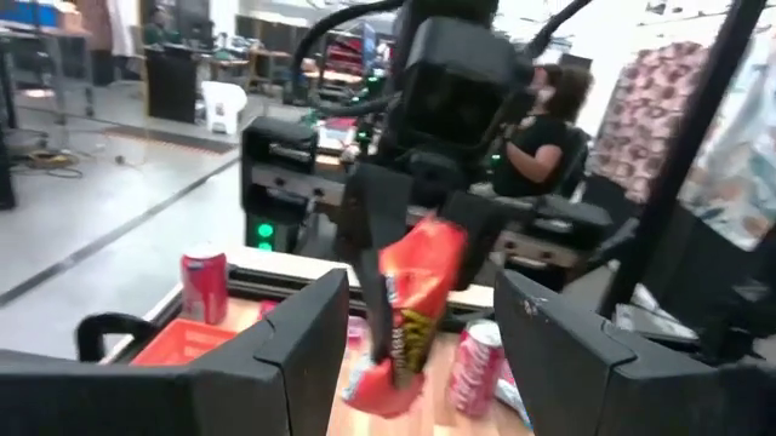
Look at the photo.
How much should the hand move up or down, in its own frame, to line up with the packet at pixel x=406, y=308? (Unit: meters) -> 0.015 down
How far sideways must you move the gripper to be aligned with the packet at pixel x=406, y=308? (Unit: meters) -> 0.005 to the left
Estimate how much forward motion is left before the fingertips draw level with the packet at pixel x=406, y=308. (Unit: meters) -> 0.013
